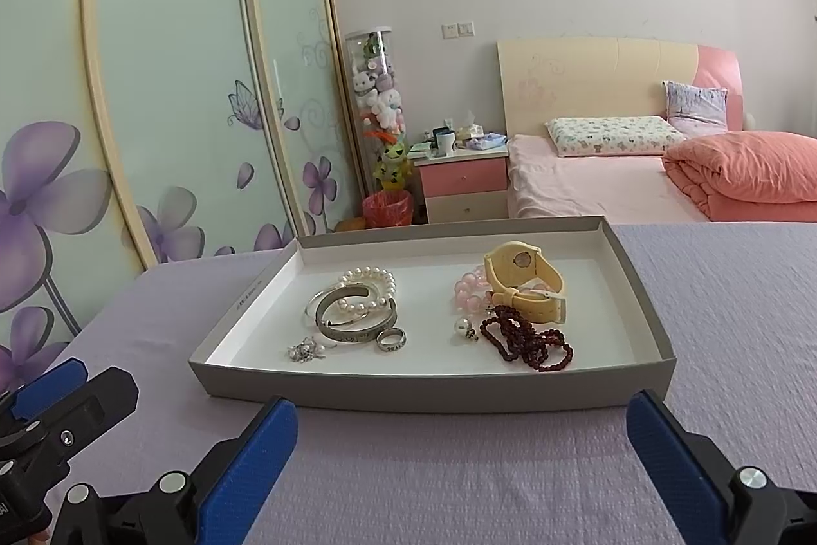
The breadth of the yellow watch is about 2.2 in.
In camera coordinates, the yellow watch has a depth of 12.6 in.
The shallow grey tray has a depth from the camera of 8.5 in.
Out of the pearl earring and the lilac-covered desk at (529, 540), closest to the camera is the lilac-covered desk.
